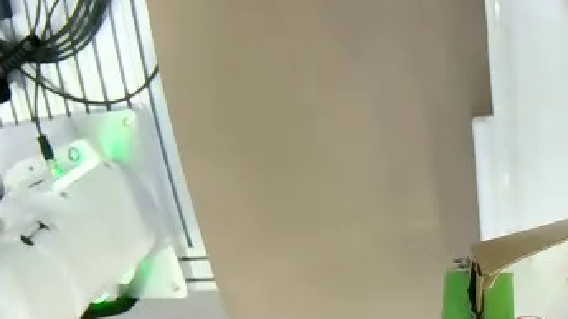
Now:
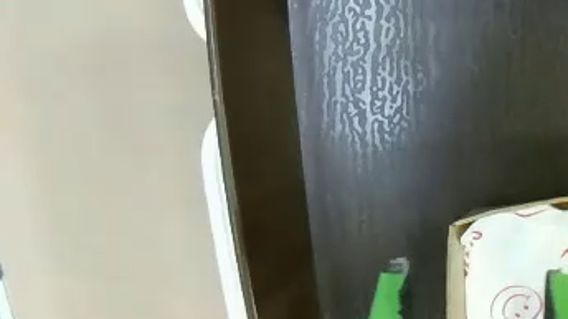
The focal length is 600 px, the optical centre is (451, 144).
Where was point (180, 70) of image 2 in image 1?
out of view
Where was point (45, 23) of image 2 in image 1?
out of view
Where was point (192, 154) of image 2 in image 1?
out of view
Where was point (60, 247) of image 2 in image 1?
out of view
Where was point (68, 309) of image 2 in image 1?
out of view
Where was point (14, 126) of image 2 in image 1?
out of view
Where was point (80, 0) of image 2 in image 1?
out of view
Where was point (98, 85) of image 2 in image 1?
out of view
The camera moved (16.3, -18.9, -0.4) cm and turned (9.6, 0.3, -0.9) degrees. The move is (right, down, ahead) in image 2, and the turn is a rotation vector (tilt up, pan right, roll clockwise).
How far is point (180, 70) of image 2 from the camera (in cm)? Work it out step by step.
Same point in image 1: out of view, so can't triangulate
Depth ≈ 38.9 cm
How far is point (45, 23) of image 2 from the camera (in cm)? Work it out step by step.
Same point in image 1: out of view, so can't triangulate
Depth ≈ 38.1 cm
